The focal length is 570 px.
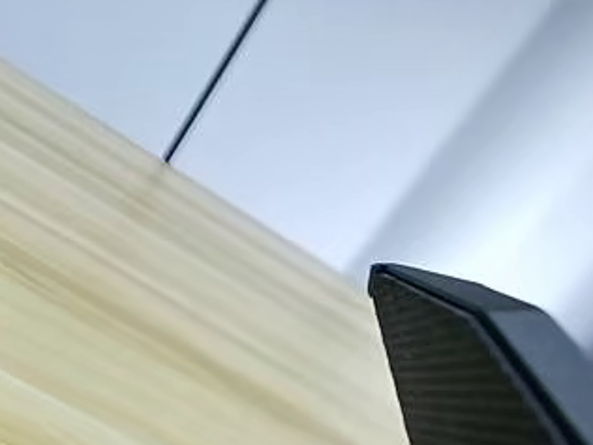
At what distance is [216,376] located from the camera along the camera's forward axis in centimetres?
38.5

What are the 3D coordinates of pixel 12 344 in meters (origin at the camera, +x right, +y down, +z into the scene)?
(-0.146, 0.063, 0.273)

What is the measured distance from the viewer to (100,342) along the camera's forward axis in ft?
1.07

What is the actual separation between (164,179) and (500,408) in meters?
0.75

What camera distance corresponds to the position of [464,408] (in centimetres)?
8.0

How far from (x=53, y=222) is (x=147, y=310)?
114 mm

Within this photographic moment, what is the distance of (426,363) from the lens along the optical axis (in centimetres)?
9.1

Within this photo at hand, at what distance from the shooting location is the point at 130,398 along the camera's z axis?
0.981 ft

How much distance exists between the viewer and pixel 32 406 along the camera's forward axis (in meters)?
0.24

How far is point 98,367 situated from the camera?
305 millimetres

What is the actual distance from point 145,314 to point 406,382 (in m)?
0.33

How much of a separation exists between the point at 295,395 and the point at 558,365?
0.39 meters

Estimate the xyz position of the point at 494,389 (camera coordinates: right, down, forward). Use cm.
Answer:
(2.3, 2.0, 7.4)

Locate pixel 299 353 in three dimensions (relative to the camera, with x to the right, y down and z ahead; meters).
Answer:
(0.002, 0.119, 0.522)

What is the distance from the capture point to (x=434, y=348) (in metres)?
0.09

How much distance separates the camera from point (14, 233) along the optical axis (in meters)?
0.38
